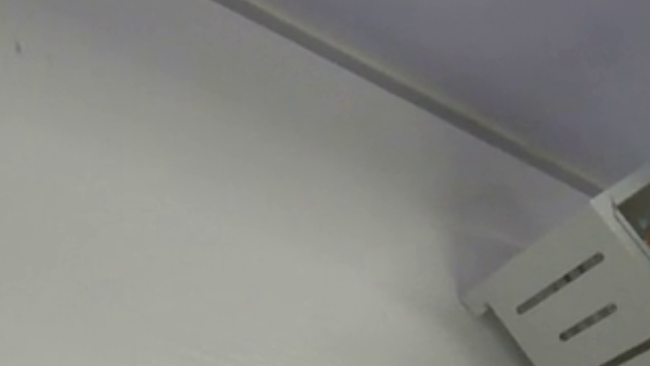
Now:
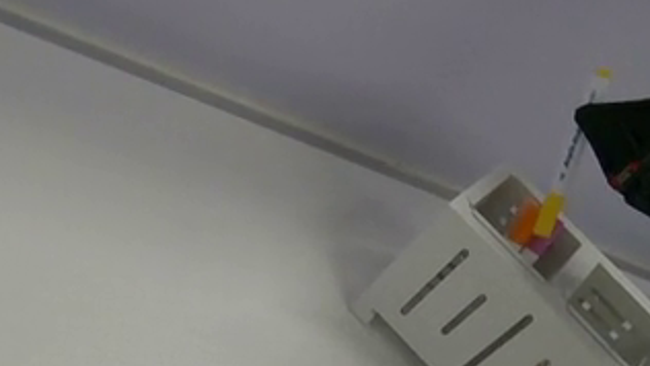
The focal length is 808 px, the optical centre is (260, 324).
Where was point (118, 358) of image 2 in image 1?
[212, 326]
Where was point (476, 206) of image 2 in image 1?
[618, 206]
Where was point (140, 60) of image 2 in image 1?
[270, 9]
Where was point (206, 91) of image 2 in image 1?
[335, 49]
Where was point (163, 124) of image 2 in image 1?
[286, 80]
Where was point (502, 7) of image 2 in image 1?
out of view
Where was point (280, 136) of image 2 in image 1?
[408, 105]
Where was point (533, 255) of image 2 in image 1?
out of view
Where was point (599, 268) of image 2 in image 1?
out of view
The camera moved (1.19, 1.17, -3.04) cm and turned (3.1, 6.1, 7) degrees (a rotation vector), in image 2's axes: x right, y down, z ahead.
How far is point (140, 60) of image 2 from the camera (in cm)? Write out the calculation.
In image 1: (270, 9)
Lens distortion: small
Corrected for the turn = (270, 9) rotated by (-3.1, -6.1, -7) degrees = (149, 63)
Disparity in x = 149 - 140 = 9 px, too small to triangulate
Depth ≈ 69.4 cm
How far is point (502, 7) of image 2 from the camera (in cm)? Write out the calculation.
In image 1: out of view, so can't triangulate
Depth ≈ 66.8 cm
